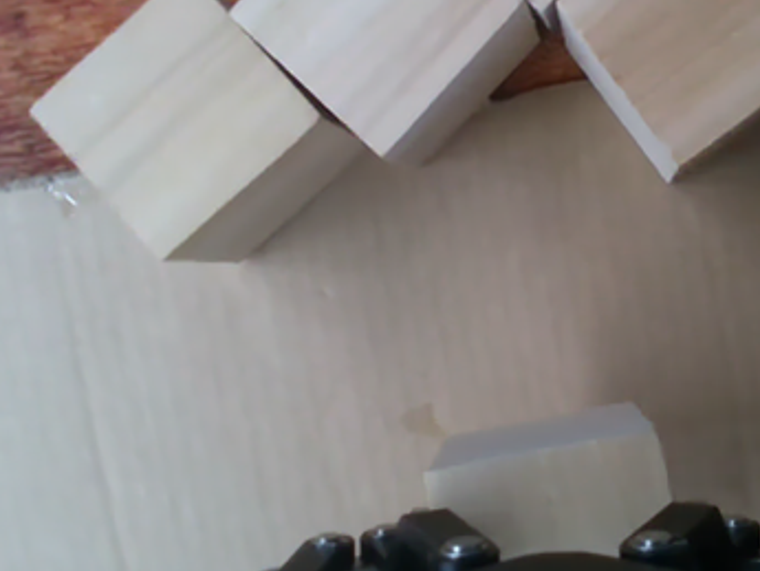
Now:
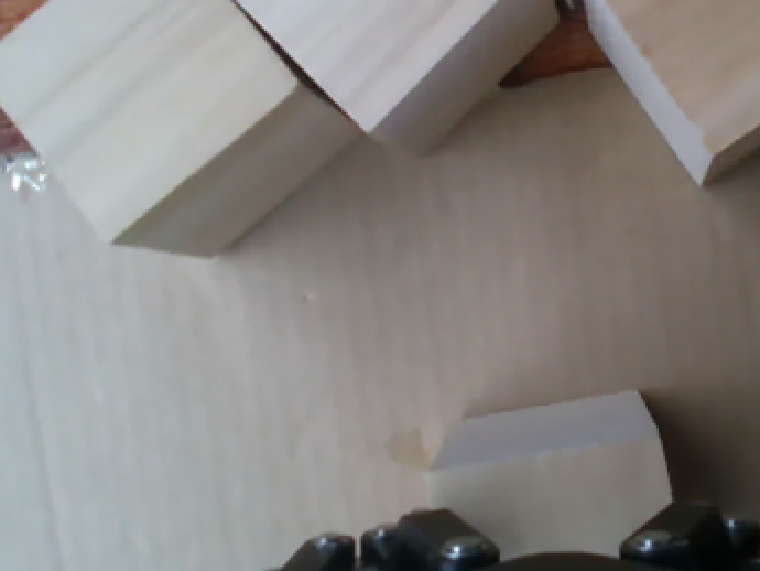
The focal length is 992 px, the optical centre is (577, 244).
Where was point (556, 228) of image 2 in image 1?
[544, 223]
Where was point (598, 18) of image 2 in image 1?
[576, 50]
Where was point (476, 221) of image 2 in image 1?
[473, 220]
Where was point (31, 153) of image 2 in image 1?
[72, 176]
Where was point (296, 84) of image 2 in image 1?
[317, 117]
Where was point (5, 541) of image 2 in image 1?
[67, 518]
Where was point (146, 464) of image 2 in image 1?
[190, 444]
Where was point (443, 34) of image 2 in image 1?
[443, 68]
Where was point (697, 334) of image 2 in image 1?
[670, 311]
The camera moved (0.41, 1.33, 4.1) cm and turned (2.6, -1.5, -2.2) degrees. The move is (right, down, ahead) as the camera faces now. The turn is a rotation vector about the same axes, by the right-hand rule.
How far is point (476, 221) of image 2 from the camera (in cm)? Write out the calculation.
Same point in image 1: (473, 220)
Lens distortion: small
With the camera's turn undone = (473, 220) rotated by (-2.6, 1.5, 2.2) degrees = (499, 262)
Shift in y = 262 - 221 = 41 px
Pixels from centre = 262 - 244 = 18 px
Depth = (focal length * move down - pixels from centre * move ahead) / shift = (992 * 1.33 - 18 * 4.1) / 41 = (1319.36 - 73.8) / 41 = 1245.56 / 41 = 30.4 cm
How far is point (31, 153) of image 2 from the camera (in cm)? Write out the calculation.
Same point in image 1: (72, 176)
Lens distortion: small
With the camera's turn undone = (72, 176) rotated by (-2.6, 1.5, 2.2) degrees = (108, 203)
Shift in x = 108 - 31 = 77 px
Pixels from centre = 108 - 577 = -469 px
Depth = (focal length * move right - pixels from centre * move ahead) / shift = (992 * 0.41 - (-469) * 4.1) / 77 = (406.72 - (-1922.9)) / 77 = 2329.62 / 77 = 30.3 cm
